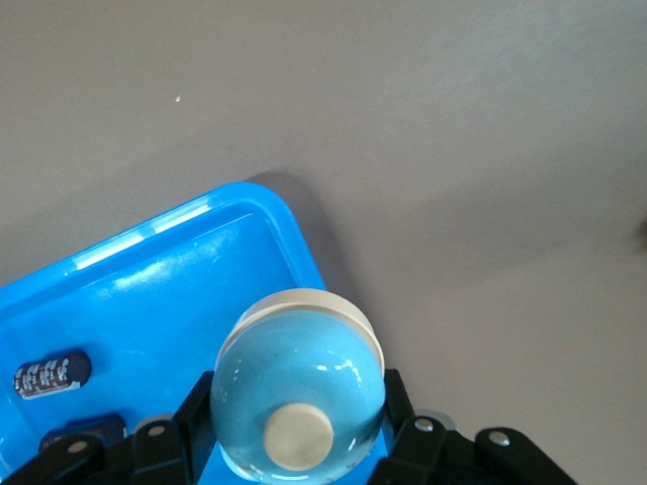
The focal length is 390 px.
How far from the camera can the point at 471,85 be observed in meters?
0.251

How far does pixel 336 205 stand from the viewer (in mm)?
278

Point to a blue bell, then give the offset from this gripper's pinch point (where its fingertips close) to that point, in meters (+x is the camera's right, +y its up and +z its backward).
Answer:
[299, 395], offset (0.003, 0.015, 0.050)

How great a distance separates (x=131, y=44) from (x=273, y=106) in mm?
108

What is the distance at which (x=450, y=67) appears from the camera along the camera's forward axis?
251mm

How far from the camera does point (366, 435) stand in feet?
0.401

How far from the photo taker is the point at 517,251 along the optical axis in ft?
0.887

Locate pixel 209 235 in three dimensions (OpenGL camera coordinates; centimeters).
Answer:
(-8.6, 0.6, -29.0)

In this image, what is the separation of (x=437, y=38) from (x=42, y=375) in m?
0.379

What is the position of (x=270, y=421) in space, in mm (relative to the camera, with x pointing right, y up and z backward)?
(-16, -51, -111)

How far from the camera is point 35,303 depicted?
30.6 cm

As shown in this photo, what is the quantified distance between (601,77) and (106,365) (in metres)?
0.418

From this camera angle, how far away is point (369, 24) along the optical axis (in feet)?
0.821

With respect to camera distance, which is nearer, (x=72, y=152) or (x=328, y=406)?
(x=328, y=406)

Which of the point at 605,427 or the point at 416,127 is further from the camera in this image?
the point at 605,427

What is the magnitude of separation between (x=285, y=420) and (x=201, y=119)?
0.228 metres

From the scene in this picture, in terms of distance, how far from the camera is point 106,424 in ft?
1.045

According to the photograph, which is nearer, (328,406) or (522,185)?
(328,406)
